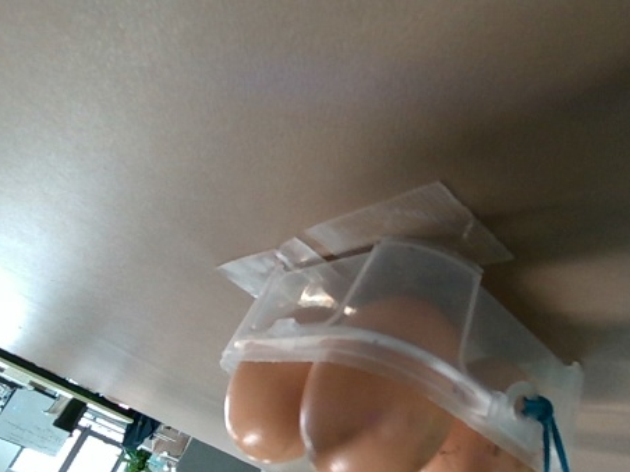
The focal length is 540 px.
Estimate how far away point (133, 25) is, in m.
0.113
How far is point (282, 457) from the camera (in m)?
0.172
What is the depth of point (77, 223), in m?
0.239
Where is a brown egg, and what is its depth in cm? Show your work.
Pixel: (264, 398)
Edges: (262, 461), (269, 362)
Apparent span = √((269 - 262)² + (461 - 362)²) = 99 px
Physical span ≈ 3.2 cm
Depth = focal length × physical span / apparent span = 540 × 3.2 / 99 = 17.5 cm
